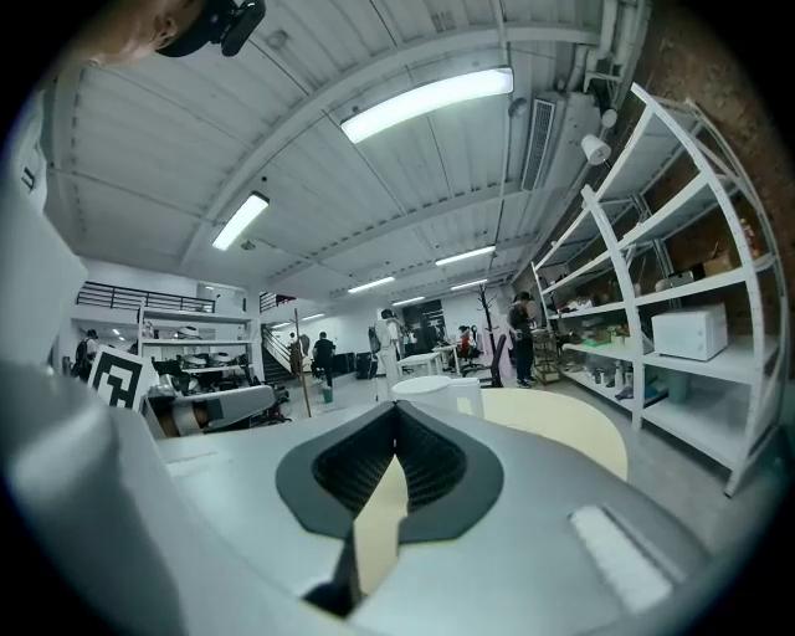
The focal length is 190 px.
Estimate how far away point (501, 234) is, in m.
3.593
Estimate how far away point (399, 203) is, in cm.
242.0
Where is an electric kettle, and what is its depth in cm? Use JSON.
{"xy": [435, 390], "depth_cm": 35.0}
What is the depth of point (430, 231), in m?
3.292
